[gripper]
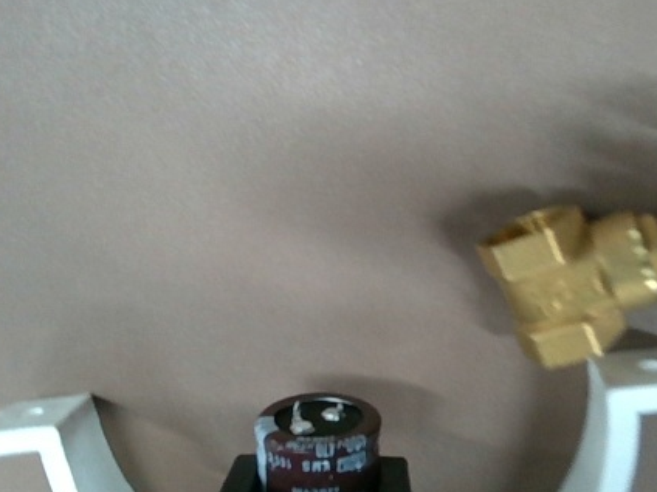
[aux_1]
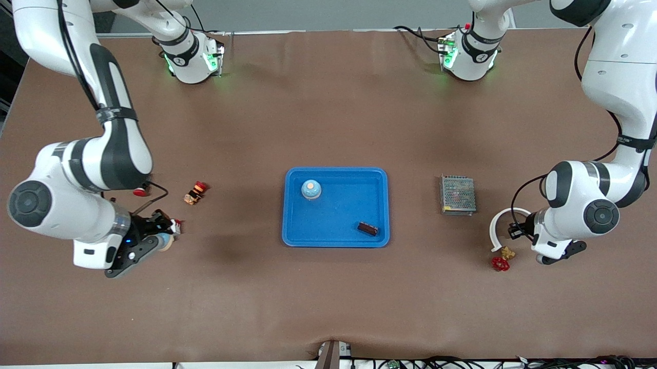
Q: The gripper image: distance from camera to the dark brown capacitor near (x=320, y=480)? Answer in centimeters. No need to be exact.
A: 13
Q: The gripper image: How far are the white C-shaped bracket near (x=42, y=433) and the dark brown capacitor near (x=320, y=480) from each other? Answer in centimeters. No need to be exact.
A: 9
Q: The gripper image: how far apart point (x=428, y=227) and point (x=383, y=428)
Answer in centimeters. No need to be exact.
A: 6
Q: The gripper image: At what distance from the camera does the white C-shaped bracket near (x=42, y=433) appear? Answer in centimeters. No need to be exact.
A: 17
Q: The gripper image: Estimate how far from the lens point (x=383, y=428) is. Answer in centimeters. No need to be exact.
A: 18
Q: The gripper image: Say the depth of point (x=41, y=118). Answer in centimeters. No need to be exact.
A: 17
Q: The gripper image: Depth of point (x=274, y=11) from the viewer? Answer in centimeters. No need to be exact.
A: 16
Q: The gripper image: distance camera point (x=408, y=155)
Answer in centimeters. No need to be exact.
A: 16
